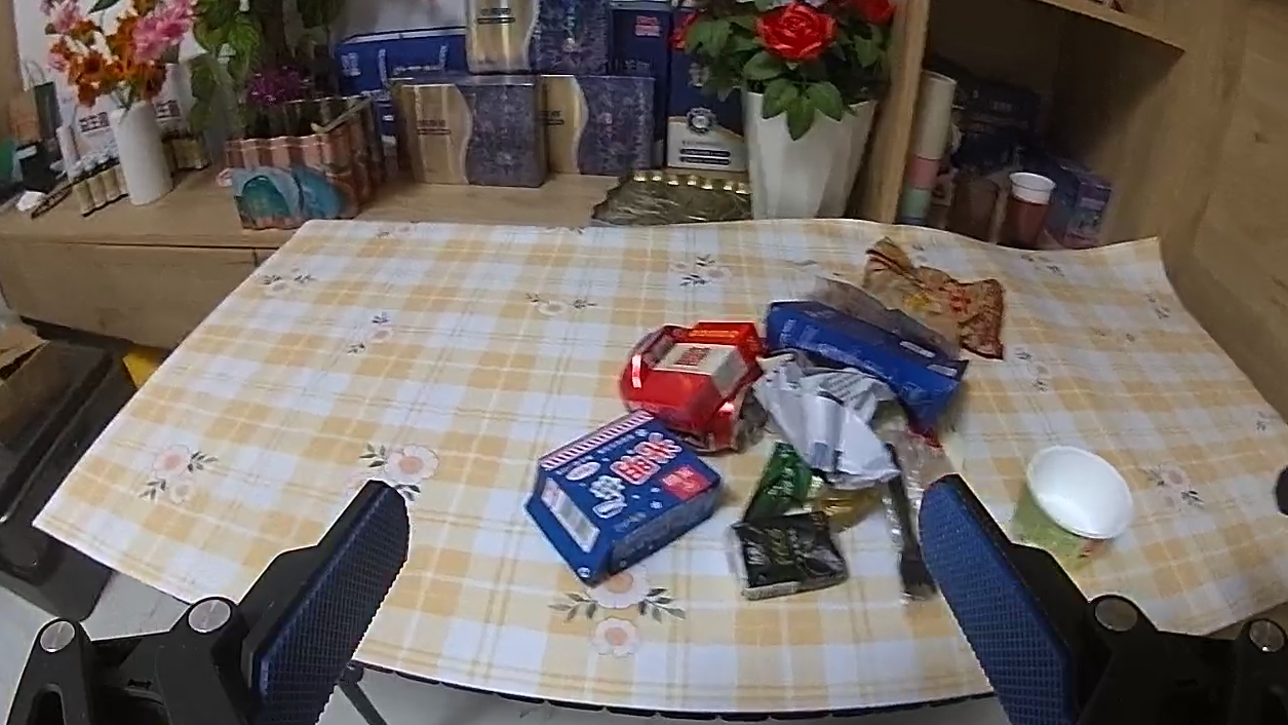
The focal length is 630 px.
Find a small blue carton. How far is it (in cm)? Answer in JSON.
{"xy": [619, 491], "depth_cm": 36.1}
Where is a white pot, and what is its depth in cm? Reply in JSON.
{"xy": [807, 176], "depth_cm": 76.0}
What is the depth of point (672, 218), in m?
0.854
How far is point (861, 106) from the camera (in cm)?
71.5
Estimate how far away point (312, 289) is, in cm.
61.3
